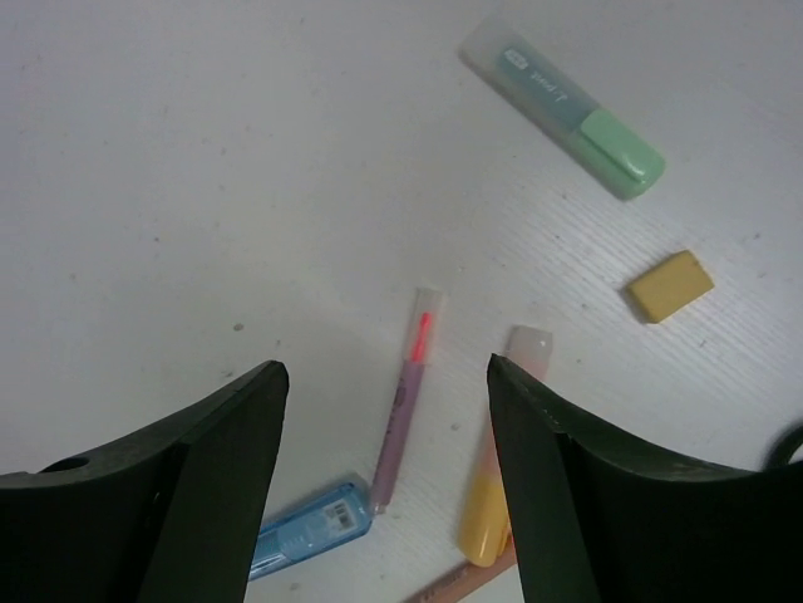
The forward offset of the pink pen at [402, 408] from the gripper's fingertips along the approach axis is 43 millimetres.
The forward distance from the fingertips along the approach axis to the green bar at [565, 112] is 147 millimetres.
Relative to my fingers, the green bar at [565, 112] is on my right.
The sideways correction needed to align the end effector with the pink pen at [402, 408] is 5 millimetres right.
